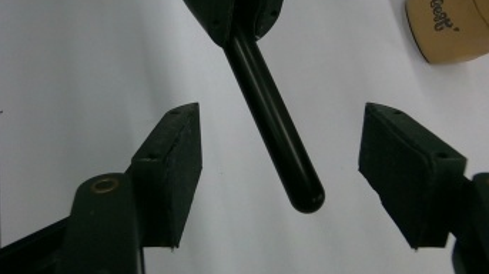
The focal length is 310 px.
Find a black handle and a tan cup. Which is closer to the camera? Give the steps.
Black handle: pixel (295, 170), depth ≈ 10.2 cm
Tan cup: pixel (465, 20), depth ≈ 23.6 cm
Depths: 10.2 < 23.6
Closer to the camera: black handle
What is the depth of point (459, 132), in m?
0.270
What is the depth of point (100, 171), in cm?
16.6
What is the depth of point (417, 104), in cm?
26.0
